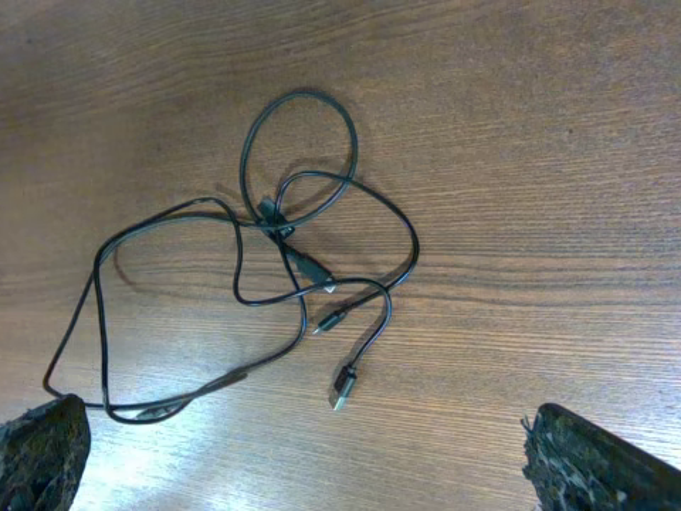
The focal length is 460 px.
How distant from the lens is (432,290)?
29.6cm

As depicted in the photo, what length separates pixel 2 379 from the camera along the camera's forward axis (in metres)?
0.480

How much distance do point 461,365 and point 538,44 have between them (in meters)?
0.192

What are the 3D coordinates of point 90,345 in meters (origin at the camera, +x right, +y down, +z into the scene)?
(-0.237, 0.085, 0.421)

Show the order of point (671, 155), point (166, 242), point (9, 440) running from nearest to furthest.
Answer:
point (9, 440) < point (671, 155) < point (166, 242)

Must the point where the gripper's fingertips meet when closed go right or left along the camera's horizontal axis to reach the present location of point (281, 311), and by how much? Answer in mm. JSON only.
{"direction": "left", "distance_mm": 38}

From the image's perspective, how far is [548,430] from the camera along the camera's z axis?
0.298 ft

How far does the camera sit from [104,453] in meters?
0.427

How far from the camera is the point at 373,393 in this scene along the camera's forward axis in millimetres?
317

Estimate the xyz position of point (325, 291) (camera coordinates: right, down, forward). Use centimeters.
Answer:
(-1.1, 2.5, 32.4)

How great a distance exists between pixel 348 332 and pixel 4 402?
0.422m

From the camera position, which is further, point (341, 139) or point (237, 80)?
point (237, 80)

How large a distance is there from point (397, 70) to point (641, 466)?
10.55 inches

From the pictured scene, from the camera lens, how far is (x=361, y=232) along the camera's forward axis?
311 millimetres

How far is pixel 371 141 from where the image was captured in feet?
0.995

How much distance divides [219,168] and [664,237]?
0.287 m

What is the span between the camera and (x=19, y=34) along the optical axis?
1.399 feet

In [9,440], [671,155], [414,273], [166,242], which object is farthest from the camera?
[166,242]

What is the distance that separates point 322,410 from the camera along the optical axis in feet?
1.093

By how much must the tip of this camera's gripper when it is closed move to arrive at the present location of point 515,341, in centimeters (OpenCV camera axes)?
(11.0, 1.6, 18.5)

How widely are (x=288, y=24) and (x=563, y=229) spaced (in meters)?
0.224

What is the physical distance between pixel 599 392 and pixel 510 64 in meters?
0.193

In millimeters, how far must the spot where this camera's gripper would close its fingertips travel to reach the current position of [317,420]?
256

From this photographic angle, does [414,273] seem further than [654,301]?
Yes

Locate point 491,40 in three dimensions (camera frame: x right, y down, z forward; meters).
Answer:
(0.087, -0.125, 0.271)

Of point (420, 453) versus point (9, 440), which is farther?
point (420, 453)

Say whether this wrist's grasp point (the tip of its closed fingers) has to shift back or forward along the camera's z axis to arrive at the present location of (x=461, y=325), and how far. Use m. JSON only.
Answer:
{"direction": "forward", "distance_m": 0.197}
